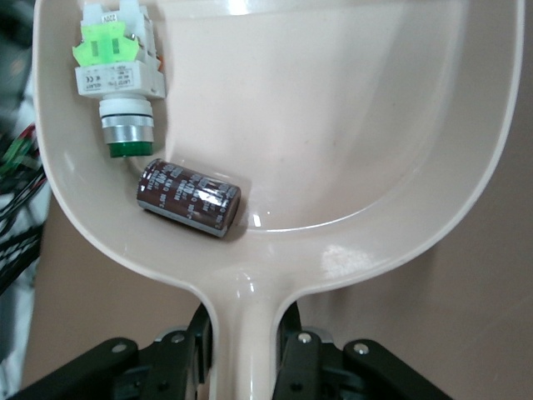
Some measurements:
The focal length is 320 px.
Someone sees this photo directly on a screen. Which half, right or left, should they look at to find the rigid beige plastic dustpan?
Right

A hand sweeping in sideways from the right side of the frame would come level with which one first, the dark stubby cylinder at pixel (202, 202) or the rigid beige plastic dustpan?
The rigid beige plastic dustpan

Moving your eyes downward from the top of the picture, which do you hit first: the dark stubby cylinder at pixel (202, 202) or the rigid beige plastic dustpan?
The rigid beige plastic dustpan

